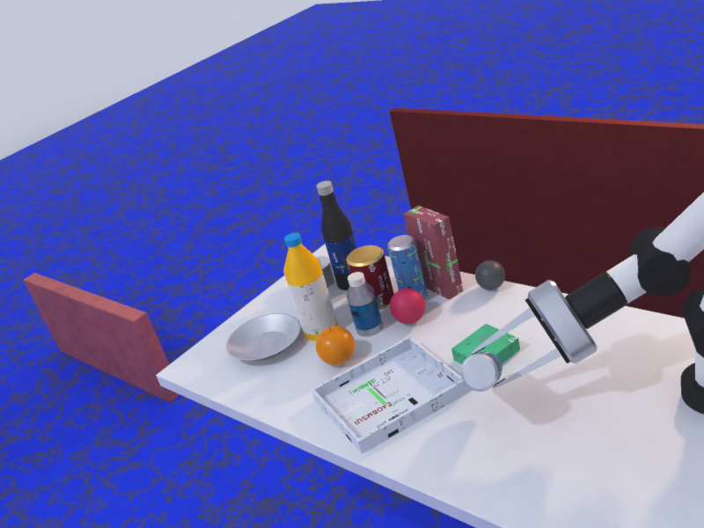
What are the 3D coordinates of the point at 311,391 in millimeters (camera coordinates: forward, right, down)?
(1341, -68, 215)

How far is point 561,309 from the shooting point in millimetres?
1138

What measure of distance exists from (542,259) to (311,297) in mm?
683

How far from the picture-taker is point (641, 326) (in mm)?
1321

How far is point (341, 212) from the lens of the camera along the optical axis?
1575 millimetres

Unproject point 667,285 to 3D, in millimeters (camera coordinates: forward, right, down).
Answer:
(1115, 444, 30)

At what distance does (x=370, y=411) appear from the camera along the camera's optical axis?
4.247ft

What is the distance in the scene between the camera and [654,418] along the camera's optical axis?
1.141m

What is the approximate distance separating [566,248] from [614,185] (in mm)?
221

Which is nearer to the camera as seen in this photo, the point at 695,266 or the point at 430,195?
the point at 695,266

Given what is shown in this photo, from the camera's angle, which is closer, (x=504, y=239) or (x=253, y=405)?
(x=253, y=405)

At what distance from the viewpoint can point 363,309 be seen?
57.11 inches

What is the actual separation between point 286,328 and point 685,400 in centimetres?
73.9

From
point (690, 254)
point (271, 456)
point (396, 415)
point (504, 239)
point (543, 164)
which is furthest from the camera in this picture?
point (271, 456)

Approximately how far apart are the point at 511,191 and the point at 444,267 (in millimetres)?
438

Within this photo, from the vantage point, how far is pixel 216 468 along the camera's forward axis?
2.245m

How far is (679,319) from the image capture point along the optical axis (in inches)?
51.78
